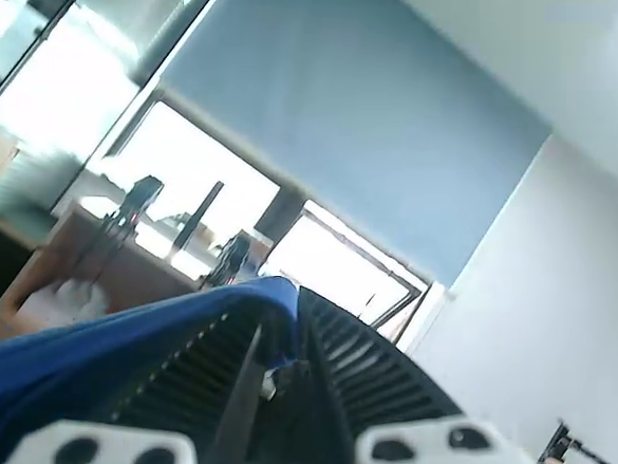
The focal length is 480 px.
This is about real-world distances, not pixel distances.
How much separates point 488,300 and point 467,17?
1.630 m

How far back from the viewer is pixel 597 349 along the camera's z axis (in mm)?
2993

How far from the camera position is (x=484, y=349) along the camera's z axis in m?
2.887

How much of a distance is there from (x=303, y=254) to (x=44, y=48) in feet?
5.460

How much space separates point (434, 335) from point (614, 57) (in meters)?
1.734

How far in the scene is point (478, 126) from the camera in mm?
2798

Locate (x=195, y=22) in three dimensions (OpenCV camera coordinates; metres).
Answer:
(-0.599, -1.110, 2.535)

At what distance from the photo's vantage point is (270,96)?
8.588ft

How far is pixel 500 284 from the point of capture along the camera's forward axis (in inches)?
114.03

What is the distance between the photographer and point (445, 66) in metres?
2.750

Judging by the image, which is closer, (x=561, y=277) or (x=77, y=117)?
(x=77, y=117)

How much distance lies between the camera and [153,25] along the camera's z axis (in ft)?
8.074

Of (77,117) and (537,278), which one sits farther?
(537,278)

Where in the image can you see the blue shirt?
(78, 357)

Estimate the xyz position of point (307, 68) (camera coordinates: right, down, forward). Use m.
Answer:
(-0.006, -0.909, 2.635)

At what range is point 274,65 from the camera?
102.68 inches

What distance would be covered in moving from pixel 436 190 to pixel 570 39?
1.004 meters
